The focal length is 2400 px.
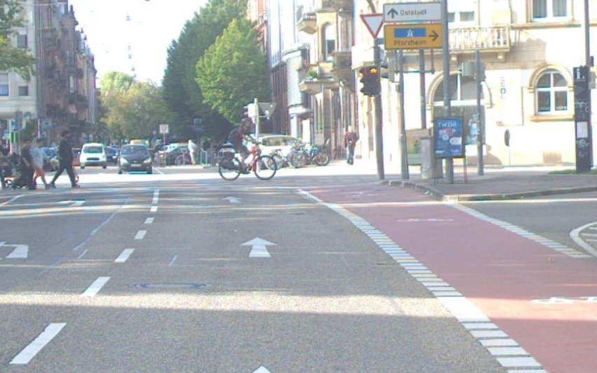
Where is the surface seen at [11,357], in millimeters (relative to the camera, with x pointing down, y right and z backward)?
(1123, -1896, -15921)

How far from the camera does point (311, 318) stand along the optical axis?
18951mm

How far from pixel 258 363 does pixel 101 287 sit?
7221 millimetres

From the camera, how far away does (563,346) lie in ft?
54.3

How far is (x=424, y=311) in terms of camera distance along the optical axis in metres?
19.7

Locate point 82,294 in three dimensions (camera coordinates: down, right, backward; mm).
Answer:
(968, -1933, -21573)

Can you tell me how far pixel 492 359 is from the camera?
15654 millimetres

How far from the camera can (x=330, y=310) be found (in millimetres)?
19829

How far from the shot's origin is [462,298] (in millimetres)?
21319

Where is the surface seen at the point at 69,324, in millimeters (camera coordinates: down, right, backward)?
(1040, -1734, -18250)

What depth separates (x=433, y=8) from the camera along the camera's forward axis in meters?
60.1

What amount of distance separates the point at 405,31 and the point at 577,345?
43321mm

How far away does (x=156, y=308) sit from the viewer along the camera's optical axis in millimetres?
19962

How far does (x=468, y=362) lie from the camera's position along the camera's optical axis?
51.2 ft
